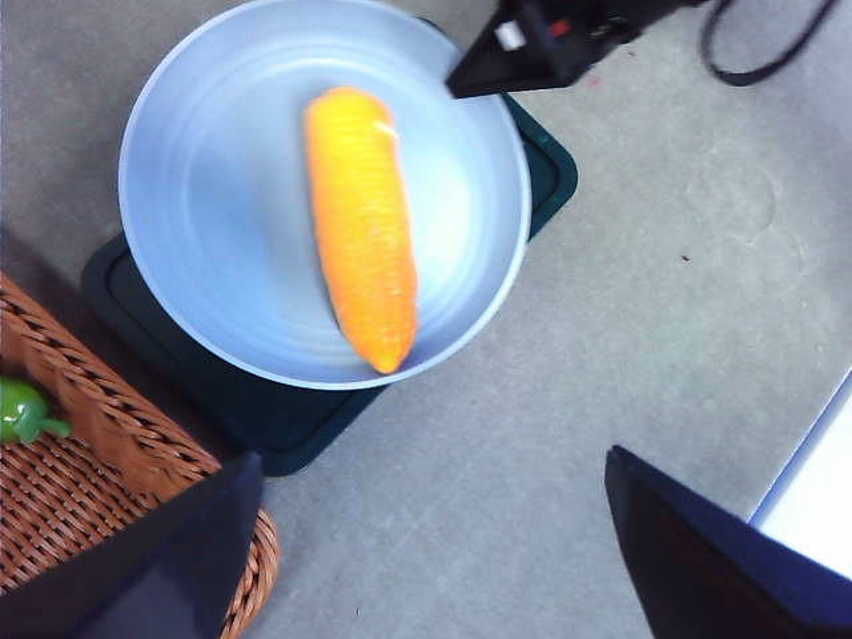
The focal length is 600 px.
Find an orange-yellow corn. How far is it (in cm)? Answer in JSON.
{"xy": [361, 224], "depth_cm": 29.4}
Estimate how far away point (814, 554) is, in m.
0.36
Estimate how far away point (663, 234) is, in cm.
39.7
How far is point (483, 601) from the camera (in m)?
0.33
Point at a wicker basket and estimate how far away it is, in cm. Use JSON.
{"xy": [67, 494], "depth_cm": 29.9}
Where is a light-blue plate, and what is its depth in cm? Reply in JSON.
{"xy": [201, 187], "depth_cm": 32.5}
